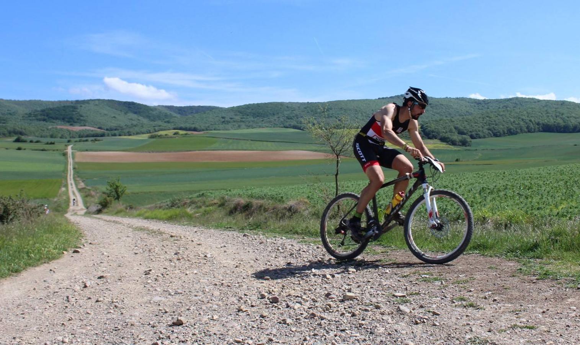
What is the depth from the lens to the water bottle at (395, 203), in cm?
616.4
